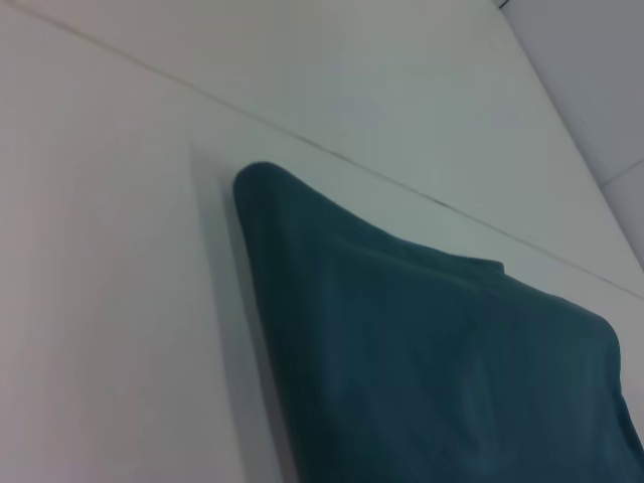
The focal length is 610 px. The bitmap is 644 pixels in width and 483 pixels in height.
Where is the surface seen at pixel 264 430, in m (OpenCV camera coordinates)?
(-0.020, 0.071, 0.237)

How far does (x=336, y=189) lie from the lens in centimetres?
37.7

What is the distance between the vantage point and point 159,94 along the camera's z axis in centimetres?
30.7

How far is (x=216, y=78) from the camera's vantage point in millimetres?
351

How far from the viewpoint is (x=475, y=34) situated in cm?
86.7

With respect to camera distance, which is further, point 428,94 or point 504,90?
point 504,90

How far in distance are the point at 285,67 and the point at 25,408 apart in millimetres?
297

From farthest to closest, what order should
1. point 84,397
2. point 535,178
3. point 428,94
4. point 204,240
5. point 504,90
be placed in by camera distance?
1. point 504,90
2. point 535,178
3. point 428,94
4. point 204,240
5. point 84,397

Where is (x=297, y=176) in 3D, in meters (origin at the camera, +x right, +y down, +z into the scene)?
(-0.010, -0.040, 0.353)

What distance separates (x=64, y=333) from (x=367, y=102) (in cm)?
33.8

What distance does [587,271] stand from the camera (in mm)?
648

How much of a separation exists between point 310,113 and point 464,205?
0.170 meters

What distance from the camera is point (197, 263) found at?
10.24 inches

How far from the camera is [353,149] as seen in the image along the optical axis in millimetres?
422

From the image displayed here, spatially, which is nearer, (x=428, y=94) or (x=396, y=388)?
(x=396, y=388)

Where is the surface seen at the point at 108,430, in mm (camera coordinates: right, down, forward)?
(-65, 58, 194)

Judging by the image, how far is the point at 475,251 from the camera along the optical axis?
472 millimetres

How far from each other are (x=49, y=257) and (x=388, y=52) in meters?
0.440

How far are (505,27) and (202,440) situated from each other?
1005 millimetres

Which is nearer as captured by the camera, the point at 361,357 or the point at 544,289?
the point at 361,357

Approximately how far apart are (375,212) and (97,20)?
0.194 metres

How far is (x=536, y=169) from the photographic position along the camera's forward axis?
2.367ft

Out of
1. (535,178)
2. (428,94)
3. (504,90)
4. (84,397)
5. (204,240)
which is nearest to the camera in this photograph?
(84,397)
